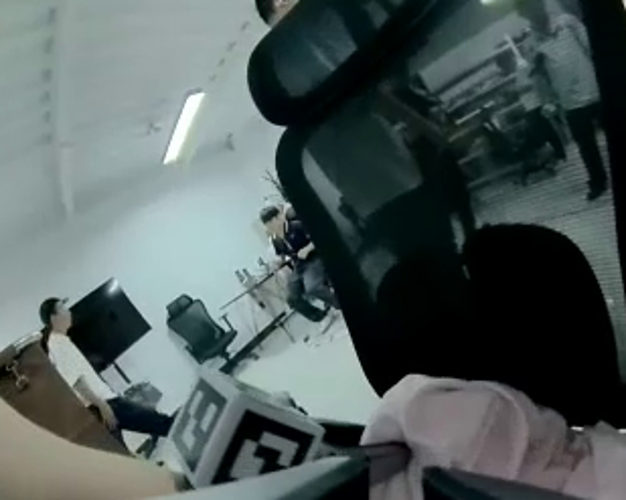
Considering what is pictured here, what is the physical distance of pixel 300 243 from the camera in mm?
3104

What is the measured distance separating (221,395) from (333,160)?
1.182ft

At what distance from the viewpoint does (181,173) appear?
465.0 cm

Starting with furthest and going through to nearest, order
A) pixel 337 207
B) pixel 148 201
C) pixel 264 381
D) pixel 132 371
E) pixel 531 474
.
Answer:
pixel 148 201 > pixel 132 371 > pixel 264 381 > pixel 337 207 > pixel 531 474

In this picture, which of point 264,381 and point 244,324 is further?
point 244,324

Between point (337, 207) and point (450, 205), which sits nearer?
point (450, 205)

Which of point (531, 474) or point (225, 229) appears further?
point (225, 229)

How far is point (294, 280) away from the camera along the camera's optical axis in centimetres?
310.4

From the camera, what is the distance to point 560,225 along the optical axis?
0.232m

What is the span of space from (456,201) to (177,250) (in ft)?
14.445

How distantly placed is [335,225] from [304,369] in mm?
2183

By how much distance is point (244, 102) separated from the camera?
446.0 centimetres

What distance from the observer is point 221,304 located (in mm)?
4316

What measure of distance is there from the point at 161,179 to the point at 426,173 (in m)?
4.783

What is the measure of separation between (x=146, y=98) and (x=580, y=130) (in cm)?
378.5

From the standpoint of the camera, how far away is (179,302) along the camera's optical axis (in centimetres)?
391.2

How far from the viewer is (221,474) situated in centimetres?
15.3

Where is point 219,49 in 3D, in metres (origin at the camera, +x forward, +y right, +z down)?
(3.075, -1.034, -2.070)

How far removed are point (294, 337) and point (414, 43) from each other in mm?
3357

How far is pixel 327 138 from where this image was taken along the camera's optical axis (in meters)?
0.453

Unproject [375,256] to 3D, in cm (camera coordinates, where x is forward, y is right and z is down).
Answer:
(42.5, 8.7, 0.7)

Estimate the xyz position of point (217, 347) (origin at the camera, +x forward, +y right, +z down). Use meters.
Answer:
(3.512, -1.140, 1.088)

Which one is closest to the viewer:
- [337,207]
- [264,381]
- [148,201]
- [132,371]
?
[337,207]
